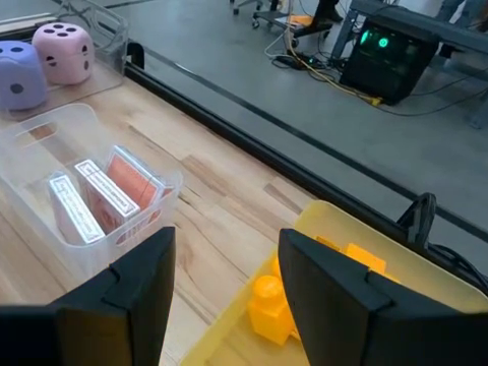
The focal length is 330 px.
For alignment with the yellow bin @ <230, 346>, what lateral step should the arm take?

2.0 cm right

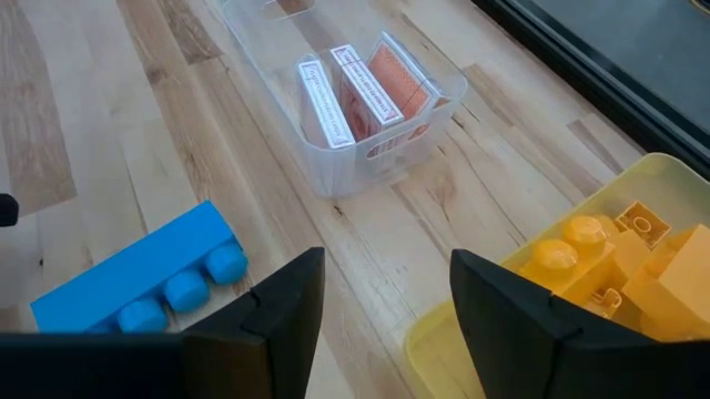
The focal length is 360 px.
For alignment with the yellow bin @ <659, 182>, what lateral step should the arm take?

22.3 cm right

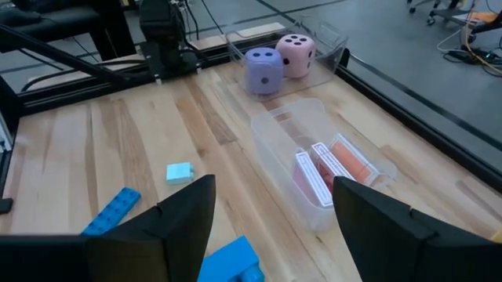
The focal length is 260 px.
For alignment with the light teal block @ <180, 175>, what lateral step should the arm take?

12.8 cm left

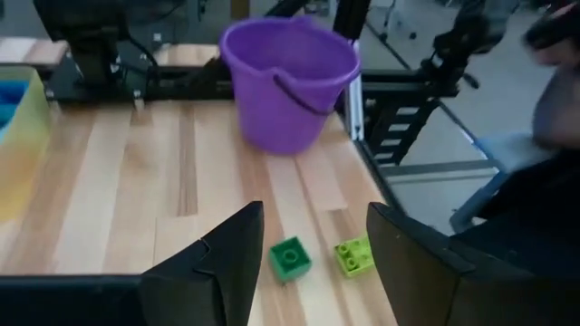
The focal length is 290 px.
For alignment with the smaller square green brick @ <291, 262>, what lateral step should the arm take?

1.1 cm left

